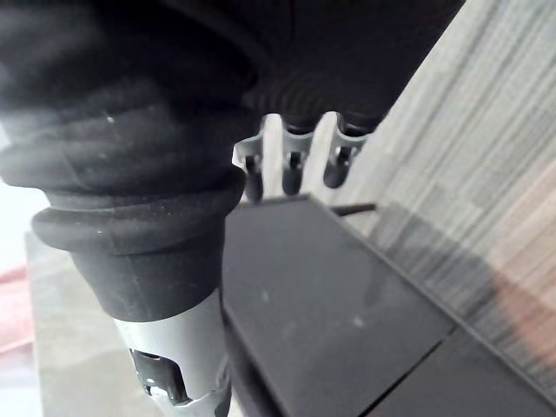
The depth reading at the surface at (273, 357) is 300 mm.
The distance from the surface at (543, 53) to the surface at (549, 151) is 160 mm.
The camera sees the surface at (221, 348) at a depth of 85 mm.
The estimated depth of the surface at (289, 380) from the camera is 286 mm.
